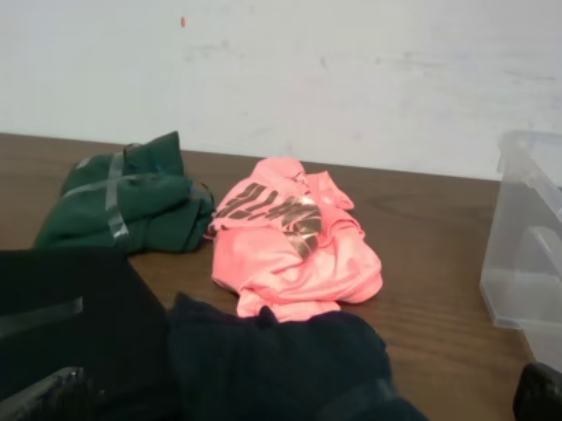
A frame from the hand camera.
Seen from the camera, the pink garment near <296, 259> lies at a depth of 343 millimetres.
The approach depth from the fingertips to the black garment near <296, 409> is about 97 millimetres.
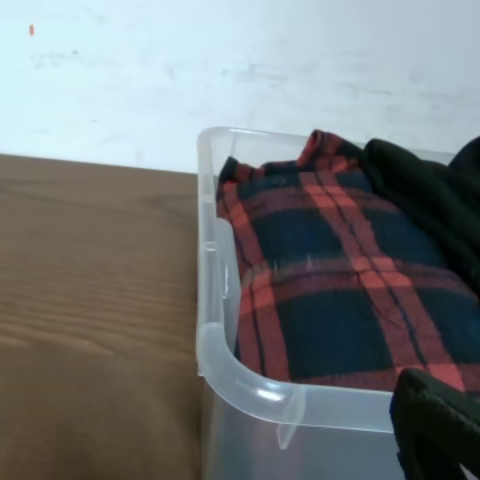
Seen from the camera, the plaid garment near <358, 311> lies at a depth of 227 millimetres.
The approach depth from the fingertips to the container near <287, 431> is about 28 millimetres.
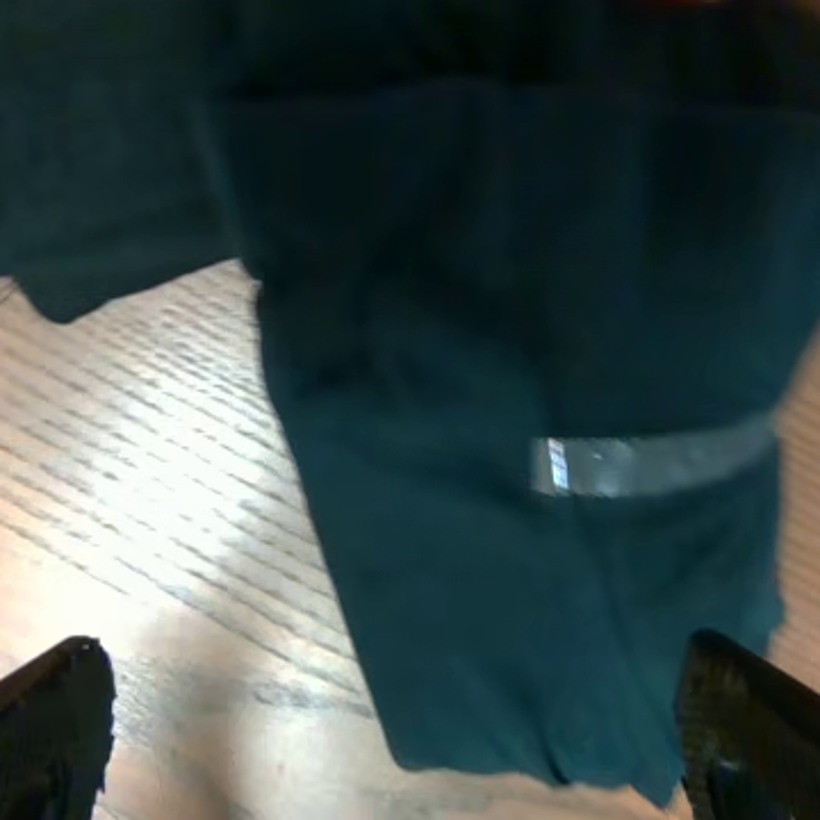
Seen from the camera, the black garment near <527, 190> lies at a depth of 140 millimetres.
